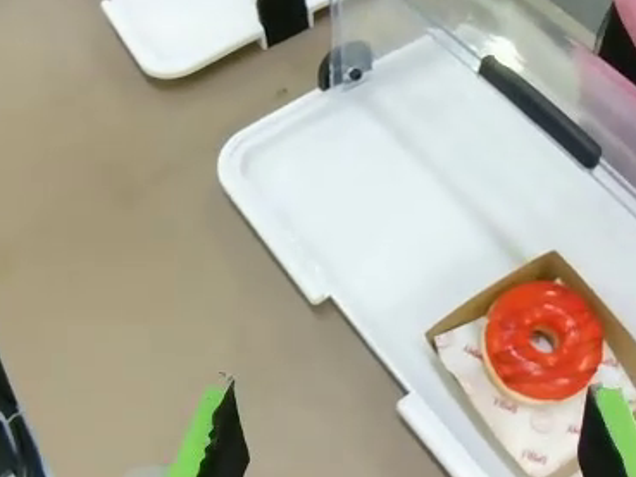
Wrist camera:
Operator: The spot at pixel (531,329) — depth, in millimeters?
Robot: 439 millimeters.
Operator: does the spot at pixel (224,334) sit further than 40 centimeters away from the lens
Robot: Yes.
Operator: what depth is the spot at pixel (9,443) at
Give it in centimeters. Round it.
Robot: 59 centimeters.
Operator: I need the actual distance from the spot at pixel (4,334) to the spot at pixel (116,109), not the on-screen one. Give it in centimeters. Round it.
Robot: 26 centimeters.
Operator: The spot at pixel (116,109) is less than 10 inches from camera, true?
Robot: No.
